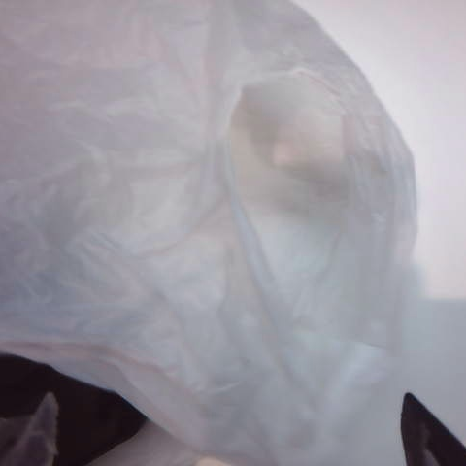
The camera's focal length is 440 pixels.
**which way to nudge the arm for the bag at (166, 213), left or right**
left

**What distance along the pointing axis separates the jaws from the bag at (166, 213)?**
12.7cm

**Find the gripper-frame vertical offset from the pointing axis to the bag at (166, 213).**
2.4cm down

